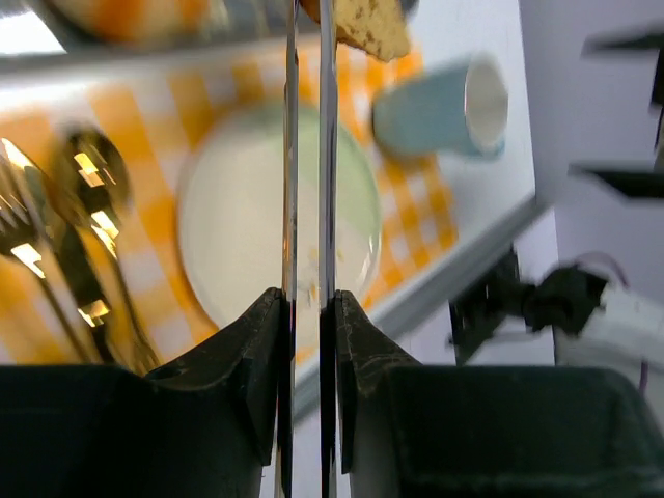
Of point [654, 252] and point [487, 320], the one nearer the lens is point [487, 320].
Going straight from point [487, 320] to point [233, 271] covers 43.7 cm.
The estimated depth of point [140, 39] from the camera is 24.0 cm.
